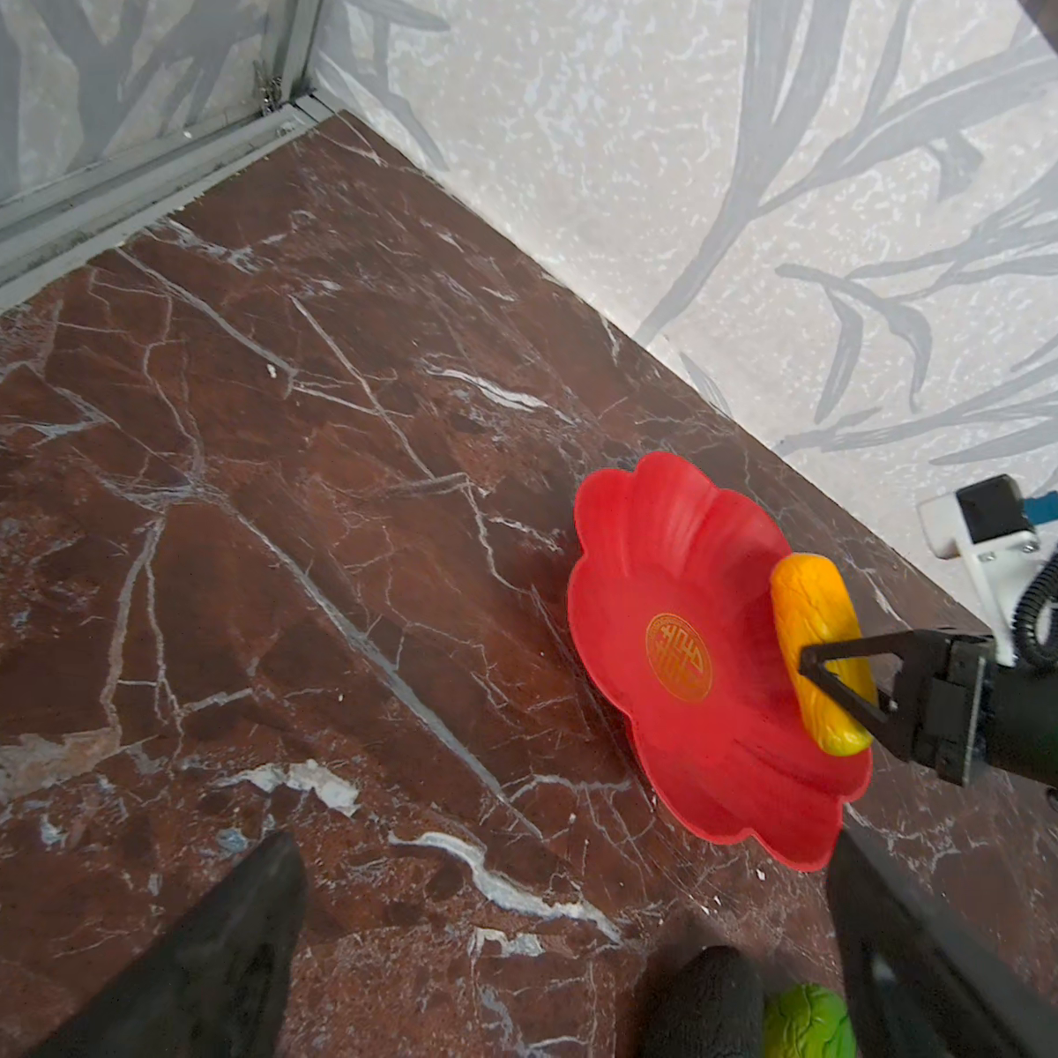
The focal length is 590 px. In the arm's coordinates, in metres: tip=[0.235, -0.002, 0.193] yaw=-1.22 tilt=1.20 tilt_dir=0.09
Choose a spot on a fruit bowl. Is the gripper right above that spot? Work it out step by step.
Fruit bowl: pixel (670, 611)
Spot straight below the gripper: (276, 956)
Offset right in the picture ≈ 0.214 m
Offset up in the picture ≈ 0.197 m
Picture right, in the arm's axes = (cos(yaw), sin(yaw)) = (cos(-1.22), sin(-1.22)) = (0.344, -0.939)
Picture up, in the arm's axes = (-sin(yaw), cos(yaw)) = (0.939, 0.344)
Move = offset right * picture right + offset up * picture up = 0.214 * (0.344, -0.939) + 0.197 * (0.939, 0.344) = (0.259, -0.133) m
Target = tip + move = (0.235, -0.002) + (0.259, -0.133) = (0.494, -0.135) m
Distance to move = sqrt(0.259^2 + (-0.133)^2) = 0.291 m
Lined up (within 0.02 m)? 0.291 >= 0.02, so no
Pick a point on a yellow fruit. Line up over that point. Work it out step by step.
Yellow fruit: pixel (811, 600)
Spot straight below the gripper: (276, 956)
Offset right in the picture ≈ 0.257 m
Offset up in the picture ≈ 0.178 m
Picture right, in the arm's axes = (cos(yaw), sin(yaw)) = (cos(-1.22), sin(-1.22)) = (0.344, -0.939)
Picture up, in the arm's axes = (-sin(yaw), cos(yaw)) = (0.939, 0.344)
Move = offset right * picture right + offset up * picture up = 0.257 * (0.344, -0.939) + 0.178 * (0.939, 0.344) = (0.256, -0.180) m
Target = tip + move = (0.235, -0.002) + (0.256, -0.180) = (0.491, -0.182) m
Distance to move = sqrt(0.256^2 + (-0.180)^2) = 0.313 m
Lined up before moving (within 0.02 m)? 0.313 >= 0.02, so no
